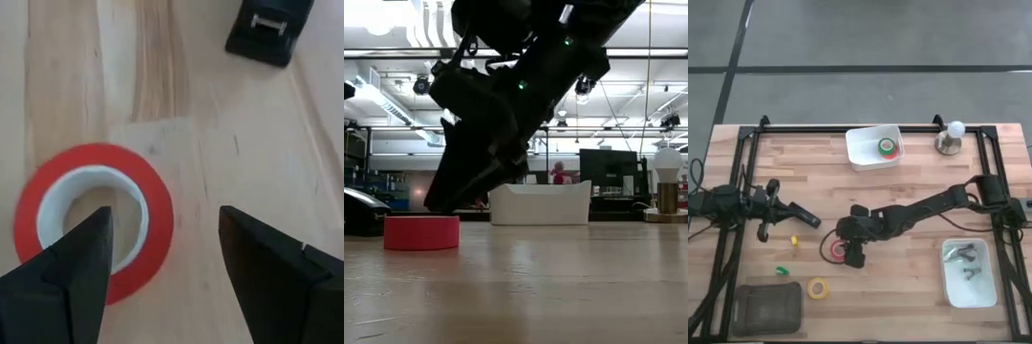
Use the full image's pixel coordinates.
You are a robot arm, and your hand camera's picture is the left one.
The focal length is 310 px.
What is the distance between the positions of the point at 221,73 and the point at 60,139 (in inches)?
3.46

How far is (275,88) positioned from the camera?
0.159m

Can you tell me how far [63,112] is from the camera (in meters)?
0.153

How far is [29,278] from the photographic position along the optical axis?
2.29 inches

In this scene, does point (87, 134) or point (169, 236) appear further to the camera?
point (87, 134)

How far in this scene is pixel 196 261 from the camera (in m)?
0.134

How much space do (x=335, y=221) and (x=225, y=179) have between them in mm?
50

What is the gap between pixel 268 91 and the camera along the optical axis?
0.158m

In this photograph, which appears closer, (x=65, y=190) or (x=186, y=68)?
(x=65, y=190)

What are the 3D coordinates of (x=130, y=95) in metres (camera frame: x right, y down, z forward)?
(-0.021, -0.039, 0.157)

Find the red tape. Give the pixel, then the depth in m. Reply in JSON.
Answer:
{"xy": [159, 212], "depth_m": 0.116}

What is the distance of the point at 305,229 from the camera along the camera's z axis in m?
0.139

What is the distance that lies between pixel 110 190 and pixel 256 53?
0.326 ft

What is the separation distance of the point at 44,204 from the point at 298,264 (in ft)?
0.295

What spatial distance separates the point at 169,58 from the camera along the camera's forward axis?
0.163 meters

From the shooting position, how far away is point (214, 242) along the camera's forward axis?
0.137 metres

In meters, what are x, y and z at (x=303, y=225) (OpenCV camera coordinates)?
(0.056, 0.023, 0.140)

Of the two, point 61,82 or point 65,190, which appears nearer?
point 65,190
